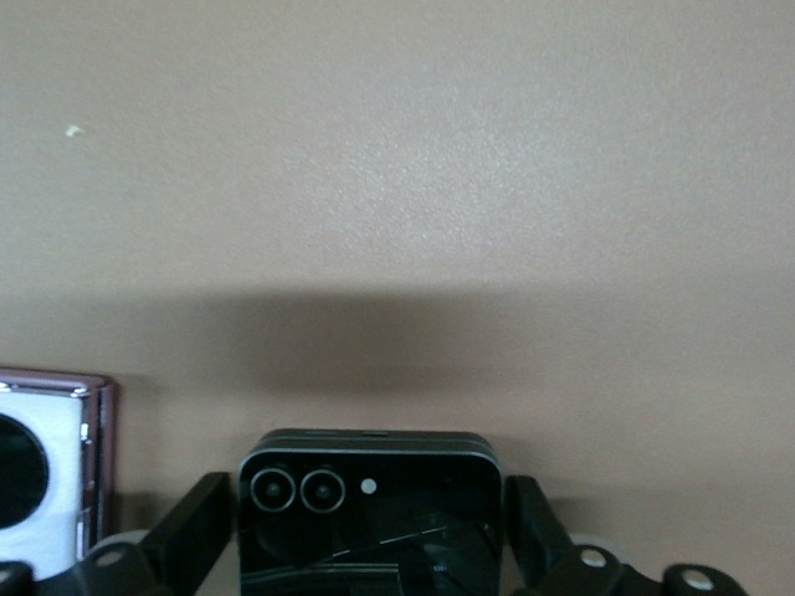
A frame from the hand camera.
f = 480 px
Q1. If objects are stored in an array ordered by image column, with index 0 at the left, which gets index 0: the lilac-white flip phone at <44, 460> or the small black flip phone at <373, 520>?
A1. The lilac-white flip phone.

Q2. Seen through the back of a slide of this image, which side holds the lilac-white flip phone at <44, 460>, right or left?
A2. Right.

